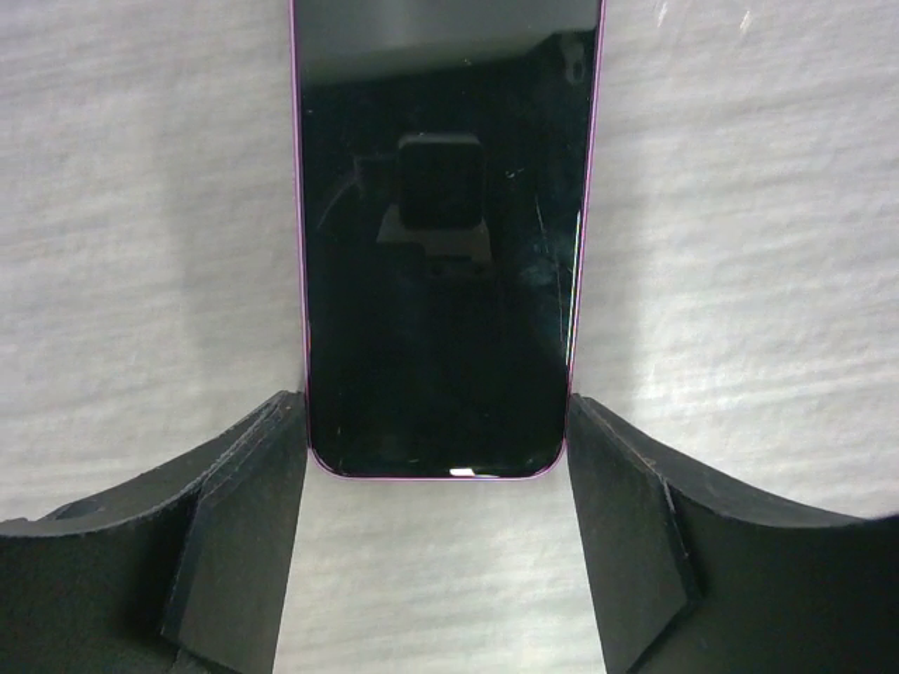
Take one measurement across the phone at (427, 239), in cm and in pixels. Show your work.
True size ≈ 6.8 cm
Edges: (301, 239), (582, 239)
Size in the image = 582 − 301 = 281 px
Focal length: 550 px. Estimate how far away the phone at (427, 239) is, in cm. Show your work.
Depth = focal length × true size / size in the image = 550 × 6.8 / 281 = 13.3 cm
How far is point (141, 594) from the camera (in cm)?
6.5
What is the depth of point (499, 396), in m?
0.14
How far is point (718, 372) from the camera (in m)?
0.15
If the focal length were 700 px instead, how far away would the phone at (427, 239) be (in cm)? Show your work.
Depth = focal length × true size / size in the image = 700 × 6.8 / 281 = 16.9 cm
